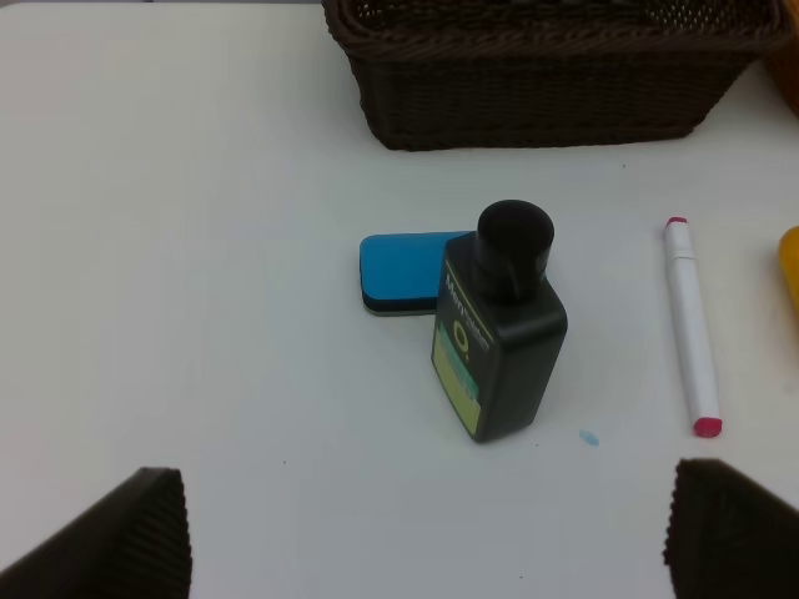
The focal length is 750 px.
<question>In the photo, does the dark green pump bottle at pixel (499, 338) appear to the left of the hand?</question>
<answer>no</answer>
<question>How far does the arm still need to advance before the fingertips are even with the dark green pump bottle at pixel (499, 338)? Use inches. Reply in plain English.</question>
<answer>The approach depth from the fingertips to the dark green pump bottle at pixel (499, 338) is about 7.4 in.</answer>
